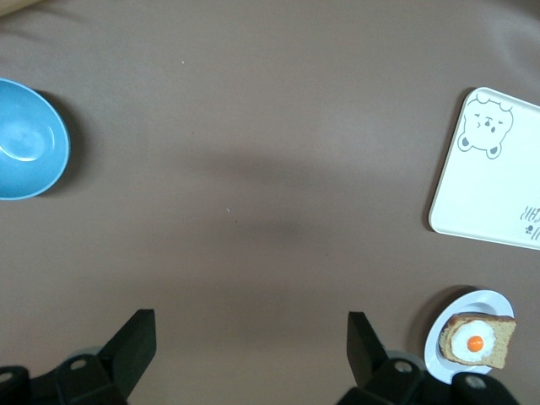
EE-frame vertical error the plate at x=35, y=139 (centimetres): up by 12
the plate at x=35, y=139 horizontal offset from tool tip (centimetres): left by 29
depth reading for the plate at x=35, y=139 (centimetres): 40
